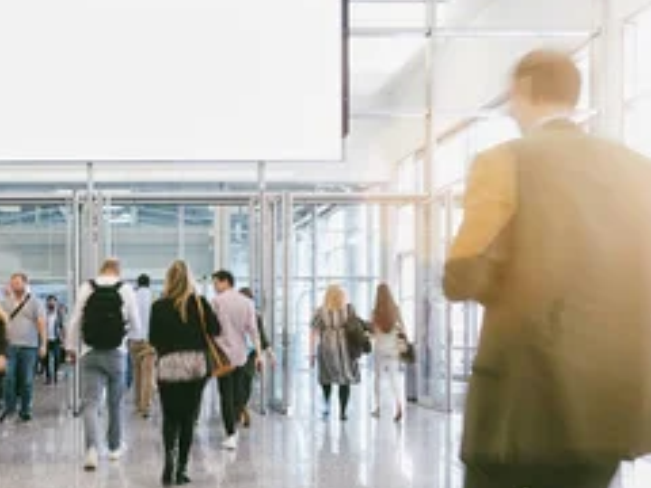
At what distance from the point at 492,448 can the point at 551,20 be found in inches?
502

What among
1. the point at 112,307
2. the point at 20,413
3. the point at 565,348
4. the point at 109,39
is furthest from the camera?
the point at 109,39

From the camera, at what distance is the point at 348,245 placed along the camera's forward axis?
1932 centimetres

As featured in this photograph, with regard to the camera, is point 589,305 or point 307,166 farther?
point 307,166

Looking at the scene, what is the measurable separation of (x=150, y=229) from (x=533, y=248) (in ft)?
56.1

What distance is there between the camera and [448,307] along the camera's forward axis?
12733 millimetres

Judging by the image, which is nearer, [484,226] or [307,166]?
[484,226]

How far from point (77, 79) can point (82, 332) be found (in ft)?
19.3

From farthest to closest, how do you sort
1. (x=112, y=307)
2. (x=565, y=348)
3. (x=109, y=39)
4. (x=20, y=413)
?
(x=109, y=39), (x=20, y=413), (x=112, y=307), (x=565, y=348)

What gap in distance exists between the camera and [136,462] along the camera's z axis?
7.14 meters

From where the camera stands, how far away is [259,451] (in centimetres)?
797

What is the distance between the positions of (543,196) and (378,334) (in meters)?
8.53

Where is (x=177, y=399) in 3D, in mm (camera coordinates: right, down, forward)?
(-1124, 1185, 6322)

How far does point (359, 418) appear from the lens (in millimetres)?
10939

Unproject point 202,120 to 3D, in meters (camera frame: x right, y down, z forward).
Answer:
(-1.75, -1.73, 11.82)

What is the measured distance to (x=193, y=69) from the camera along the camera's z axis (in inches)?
465

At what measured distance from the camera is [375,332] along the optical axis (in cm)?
1059

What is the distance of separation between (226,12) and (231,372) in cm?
590

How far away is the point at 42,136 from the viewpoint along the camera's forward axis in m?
11.3

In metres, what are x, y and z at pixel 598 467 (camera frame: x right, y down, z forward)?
(0.63, 0.53, 2.20)

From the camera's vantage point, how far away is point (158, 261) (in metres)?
19.4

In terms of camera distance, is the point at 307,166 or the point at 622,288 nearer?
the point at 622,288

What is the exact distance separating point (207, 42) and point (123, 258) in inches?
328
